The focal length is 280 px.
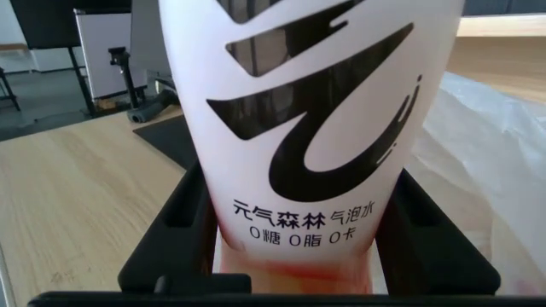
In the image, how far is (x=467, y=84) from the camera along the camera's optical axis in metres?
0.181

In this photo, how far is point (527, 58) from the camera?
1.068ft

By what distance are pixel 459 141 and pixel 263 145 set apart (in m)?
0.194

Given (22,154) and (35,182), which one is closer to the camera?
(35,182)

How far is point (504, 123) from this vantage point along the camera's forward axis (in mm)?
169

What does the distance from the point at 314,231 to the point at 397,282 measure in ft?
0.101

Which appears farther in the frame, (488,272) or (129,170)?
(129,170)

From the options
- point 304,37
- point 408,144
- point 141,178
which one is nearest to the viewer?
point 304,37

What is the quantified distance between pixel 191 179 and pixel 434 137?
0.650 feet

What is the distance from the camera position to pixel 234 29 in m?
0.049

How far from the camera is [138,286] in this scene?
63 millimetres

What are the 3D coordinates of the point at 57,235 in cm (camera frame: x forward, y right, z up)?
(27.4, -21.2, -8.1)

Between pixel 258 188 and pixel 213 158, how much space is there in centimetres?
1.4

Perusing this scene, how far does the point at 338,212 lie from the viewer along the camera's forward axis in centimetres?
7.3

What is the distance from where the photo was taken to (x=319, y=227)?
0.075 metres

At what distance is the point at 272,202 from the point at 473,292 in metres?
0.050

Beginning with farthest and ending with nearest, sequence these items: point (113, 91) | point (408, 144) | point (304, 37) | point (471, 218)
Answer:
1. point (113, 91)
2. point (471, 218)
3. point (408, 144)
4. point (304, 37)

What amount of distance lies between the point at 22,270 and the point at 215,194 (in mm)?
263

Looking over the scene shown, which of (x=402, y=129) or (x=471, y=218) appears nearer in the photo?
(x=402, y=129)

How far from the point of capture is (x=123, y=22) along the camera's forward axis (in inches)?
32.97

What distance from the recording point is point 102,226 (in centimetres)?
28.3

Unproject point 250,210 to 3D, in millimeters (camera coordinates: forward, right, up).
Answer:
(75, -6, -15)

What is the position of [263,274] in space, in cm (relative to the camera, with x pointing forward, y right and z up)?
(9.0, -0.3, -3.9)
